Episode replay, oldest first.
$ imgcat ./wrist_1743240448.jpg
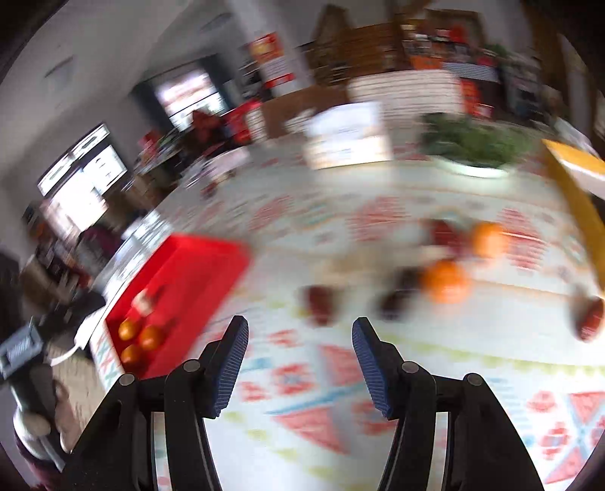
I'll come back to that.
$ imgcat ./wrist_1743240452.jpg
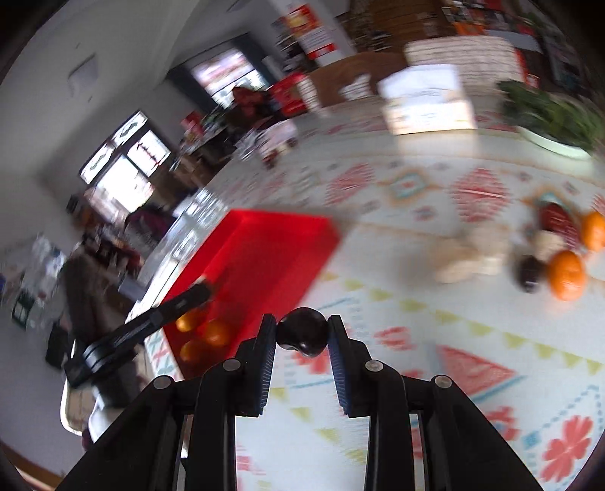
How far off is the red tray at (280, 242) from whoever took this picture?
31.0 centimetres
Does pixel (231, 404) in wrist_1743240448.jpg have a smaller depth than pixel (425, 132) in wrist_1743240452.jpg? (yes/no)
Yes
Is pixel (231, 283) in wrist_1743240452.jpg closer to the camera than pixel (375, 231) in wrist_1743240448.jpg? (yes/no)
No
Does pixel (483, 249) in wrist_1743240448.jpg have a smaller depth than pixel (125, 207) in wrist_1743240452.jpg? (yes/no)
Yes
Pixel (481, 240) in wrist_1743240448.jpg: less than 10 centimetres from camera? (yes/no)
No
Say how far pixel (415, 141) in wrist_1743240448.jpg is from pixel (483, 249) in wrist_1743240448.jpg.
32.2 centimetres
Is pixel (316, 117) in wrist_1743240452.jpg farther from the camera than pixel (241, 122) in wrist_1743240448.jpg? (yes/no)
No
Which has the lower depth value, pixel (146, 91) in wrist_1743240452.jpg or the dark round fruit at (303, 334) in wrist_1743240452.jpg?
The dark round fruit at (303, 334) in wrist_1743240452.jpg
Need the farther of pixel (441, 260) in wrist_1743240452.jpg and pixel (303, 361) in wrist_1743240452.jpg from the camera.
Pixel (303, 361) in wrist_1743240452.jpg
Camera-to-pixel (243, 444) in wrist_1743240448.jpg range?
14.8 centimetres
